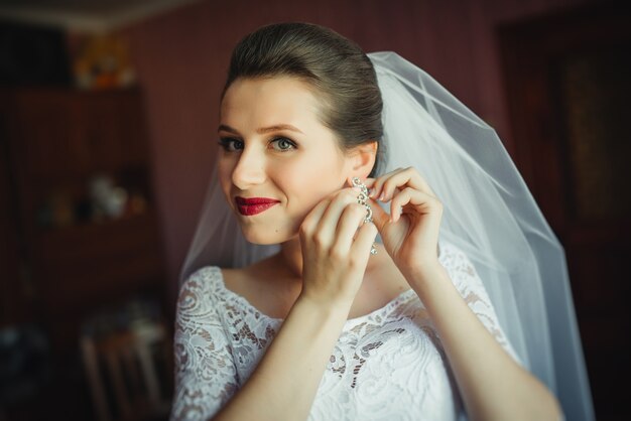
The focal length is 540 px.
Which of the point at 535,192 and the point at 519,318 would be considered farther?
the point at 535,192

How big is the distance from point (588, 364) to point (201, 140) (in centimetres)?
362

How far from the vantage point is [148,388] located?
384cm

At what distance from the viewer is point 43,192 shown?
15.6 feet

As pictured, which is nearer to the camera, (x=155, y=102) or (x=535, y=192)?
(x=535, y=192)

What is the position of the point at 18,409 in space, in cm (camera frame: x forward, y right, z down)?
(392, -215, 144)

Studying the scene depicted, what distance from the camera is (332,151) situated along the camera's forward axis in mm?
1275

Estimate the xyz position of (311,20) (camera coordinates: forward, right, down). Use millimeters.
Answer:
(4305, -28, -1510)

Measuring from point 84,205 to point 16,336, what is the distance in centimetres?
136

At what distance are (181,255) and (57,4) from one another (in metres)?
2.58

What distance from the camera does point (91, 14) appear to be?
5332 millimetres

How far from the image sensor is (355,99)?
51.8 inches

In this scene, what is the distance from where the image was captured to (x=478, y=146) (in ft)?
5.03

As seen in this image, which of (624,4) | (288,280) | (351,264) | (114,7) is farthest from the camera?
(114,7)

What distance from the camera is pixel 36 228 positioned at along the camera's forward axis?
14.7ft

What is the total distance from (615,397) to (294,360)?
121 inches

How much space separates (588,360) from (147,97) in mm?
4484

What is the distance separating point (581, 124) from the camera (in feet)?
11.6

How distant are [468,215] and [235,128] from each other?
0.73 meters

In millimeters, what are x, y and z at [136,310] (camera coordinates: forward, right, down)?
(4621, -1526, 855)

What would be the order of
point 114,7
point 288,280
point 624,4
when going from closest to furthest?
1. point 288,280
2. point 624,4
3. point 114,7

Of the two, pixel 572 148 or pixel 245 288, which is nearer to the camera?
pixel 245 288

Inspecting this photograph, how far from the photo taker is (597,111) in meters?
3.47
